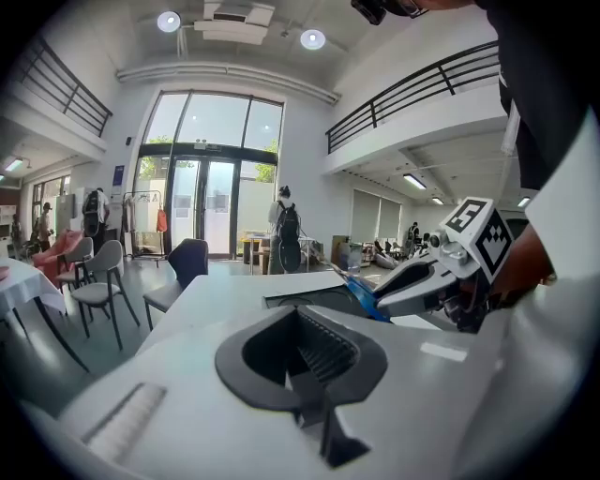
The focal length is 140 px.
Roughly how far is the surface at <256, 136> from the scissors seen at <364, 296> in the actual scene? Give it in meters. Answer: Approximately 4.240 meters.
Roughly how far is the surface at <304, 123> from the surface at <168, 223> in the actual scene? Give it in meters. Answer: Approximately 4.414 meters.
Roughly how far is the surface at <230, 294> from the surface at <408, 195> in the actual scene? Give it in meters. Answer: Approximately 7.270 meters.
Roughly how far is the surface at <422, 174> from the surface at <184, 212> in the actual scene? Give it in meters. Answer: Approximately 6.043 meters.
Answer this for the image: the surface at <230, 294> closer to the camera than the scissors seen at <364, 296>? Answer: no
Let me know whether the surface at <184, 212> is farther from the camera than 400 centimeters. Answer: no
